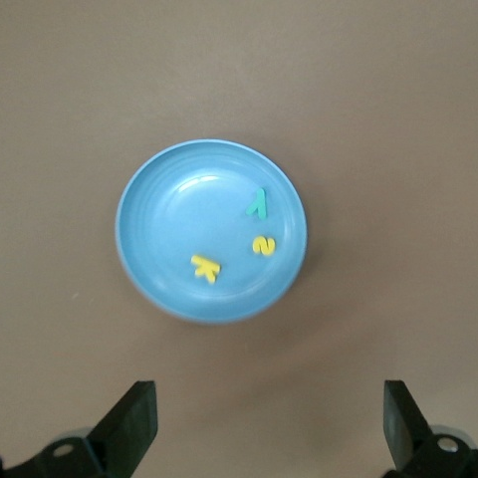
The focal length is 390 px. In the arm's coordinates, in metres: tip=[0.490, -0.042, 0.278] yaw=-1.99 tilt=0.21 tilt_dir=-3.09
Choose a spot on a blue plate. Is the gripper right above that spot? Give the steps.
Blue plate: pixel (205, 208)
Where the gripper would land: (261, 232)
Offset right in the picture: about -0.060 m
Offset up in the picture: about 0.029 m
Picture right, in the arm's axes = (cos(yaw), sin(yaw)) = (cos(-1.99), sin(-1.99)) = (-0.407, -0.913)
Picture up, in the arm's axes = (-sin(yaw), cos(yaw)) = (0.913, -0.407)
Move = offset right * picture right + offset up * picture up = -0.060 * (-0.407, -0.913) + 0.029 * (0.913, -0.407) = (0.051, 0.043) m
Target = tip + move = (0.490, -0.042) + (0.051, 0.043) = (0.541, 0.001) m
Length of the move = sqrt(0.051^2 + 0.043^2) = 0.067 m
Lined up (within 0.02 m)? 0.067 >= 0.02, so no
